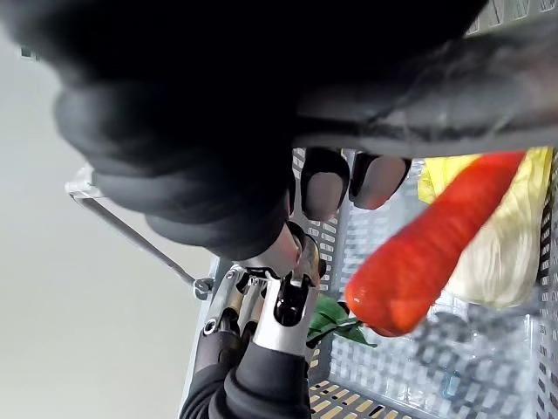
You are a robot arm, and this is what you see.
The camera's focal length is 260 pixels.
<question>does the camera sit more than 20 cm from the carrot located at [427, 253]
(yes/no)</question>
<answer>No</answer>
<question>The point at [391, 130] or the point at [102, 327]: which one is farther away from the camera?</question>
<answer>Farther: the point at [102, 327]</answer>
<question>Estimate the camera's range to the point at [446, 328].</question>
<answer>Roughly 27.4 cm from the viewpoint.</answer>
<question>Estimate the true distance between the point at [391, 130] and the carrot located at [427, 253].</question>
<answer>Looks like 11.1 cm.</answer>
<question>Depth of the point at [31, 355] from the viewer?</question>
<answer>I'd estimate 66.4 cm.</answer>
